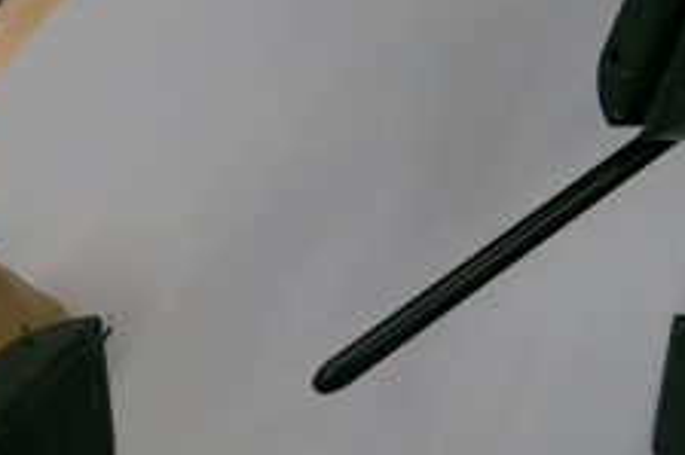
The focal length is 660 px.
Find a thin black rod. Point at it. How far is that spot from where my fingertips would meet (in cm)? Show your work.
Where the fingertips would meet: pixel (376, 349), depth ≈ 11.2 cm
Thin black rod: pixel (573, 200), depth ≈ 12.2 cm
Forward = object depth − fingertip depth = 12.2 − 11.2 = 1.0 cm
Right of the fingertips ≈ 3.7 cm
Down from the fingertips ≈ -2.7 cm
Total distance = √(forward² + right² + down²) = √(1.0² + 3.7² + (-2.7)²) = 4.7 cm
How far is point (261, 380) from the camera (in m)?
0.246
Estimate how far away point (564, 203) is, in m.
0.122
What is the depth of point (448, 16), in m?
0.313
